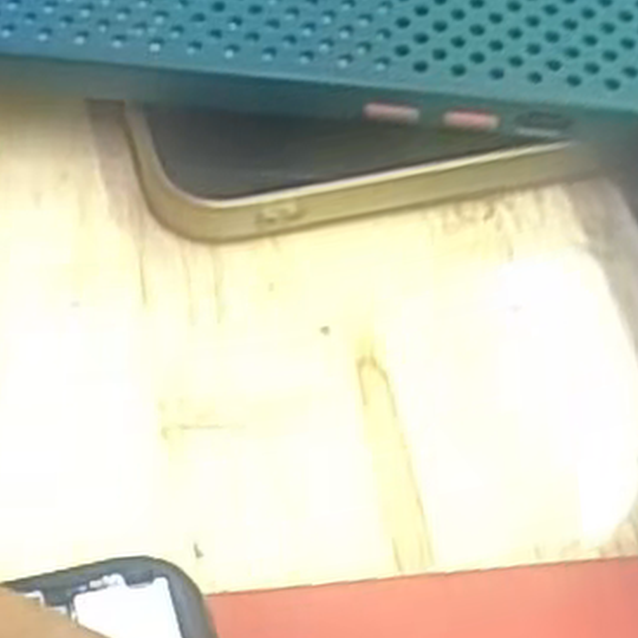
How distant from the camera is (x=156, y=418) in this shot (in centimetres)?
21.7

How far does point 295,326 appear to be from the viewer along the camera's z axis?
0.756ft

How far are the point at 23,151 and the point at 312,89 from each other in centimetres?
5.8

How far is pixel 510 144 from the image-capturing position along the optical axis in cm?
24.2

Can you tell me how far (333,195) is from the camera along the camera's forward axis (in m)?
0.237

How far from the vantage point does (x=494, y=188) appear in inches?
9.81

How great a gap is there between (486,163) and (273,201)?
0.131ft

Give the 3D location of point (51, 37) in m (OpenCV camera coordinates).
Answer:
(-0.049, -0.052, 0.235)

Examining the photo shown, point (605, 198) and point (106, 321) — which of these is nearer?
point (106, 321)

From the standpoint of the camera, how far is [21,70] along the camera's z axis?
23.7 cm

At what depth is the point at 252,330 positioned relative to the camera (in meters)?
0.230

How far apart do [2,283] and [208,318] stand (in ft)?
0.126

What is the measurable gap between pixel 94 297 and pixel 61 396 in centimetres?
2.2

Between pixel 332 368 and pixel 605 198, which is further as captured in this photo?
pixel 605 198

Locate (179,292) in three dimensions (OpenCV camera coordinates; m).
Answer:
(-0.026, -0.005, 0.235)

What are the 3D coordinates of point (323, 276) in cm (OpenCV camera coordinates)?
(0.1, -0.8, 23.8)

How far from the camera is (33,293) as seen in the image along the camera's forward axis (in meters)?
0.230

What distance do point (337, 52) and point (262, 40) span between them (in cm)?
1.4

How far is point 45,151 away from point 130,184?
0.019 m

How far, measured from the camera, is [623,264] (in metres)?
0.246
